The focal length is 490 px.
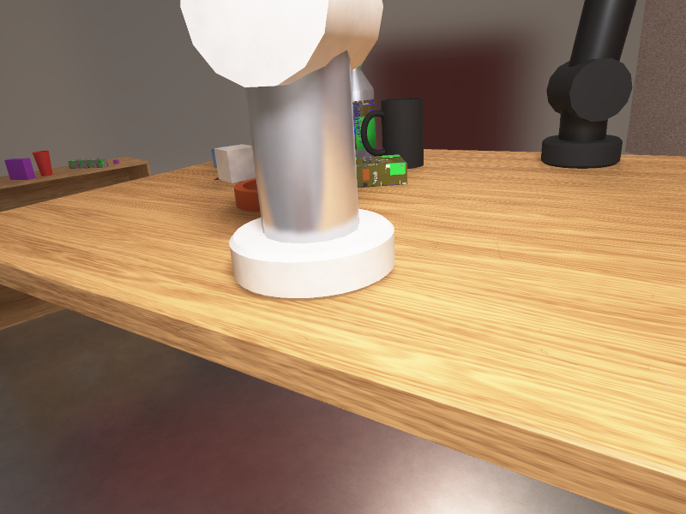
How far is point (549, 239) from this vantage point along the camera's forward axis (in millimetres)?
434

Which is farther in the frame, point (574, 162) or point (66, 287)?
point (574, 162)

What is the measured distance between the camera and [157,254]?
467mm

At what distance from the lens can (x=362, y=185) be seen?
66.9 centimetres

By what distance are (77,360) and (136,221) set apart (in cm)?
162.6

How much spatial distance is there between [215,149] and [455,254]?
49.5cm

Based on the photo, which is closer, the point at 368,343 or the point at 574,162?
the point at 368,343

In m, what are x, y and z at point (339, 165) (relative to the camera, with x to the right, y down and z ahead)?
(-0.003, -0.065, 0.349)

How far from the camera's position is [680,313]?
298 millimetres

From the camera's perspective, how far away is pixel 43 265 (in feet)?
1.506

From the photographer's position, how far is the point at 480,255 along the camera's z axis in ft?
1.340

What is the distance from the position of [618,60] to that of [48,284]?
2.411 feet

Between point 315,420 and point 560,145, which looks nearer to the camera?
point 560,145

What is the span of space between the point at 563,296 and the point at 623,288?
1.75 inches

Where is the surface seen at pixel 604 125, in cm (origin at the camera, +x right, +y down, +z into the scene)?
(36.8, -18.5, 69.2)

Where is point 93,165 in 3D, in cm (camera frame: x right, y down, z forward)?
(-121.9, -44.7, 240.3)

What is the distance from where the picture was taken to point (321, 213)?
353 mm

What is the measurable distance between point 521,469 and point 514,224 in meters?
0.299

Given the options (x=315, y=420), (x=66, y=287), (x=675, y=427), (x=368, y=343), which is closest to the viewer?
(x=675, y=427)

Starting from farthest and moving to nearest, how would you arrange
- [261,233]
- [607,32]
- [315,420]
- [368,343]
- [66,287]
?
[315,420]
[607,32]
[66,287]
[261,233]
[368,343]

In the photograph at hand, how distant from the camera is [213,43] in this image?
0.309m

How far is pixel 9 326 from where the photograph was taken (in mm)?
2245

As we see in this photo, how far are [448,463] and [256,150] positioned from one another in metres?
1.189
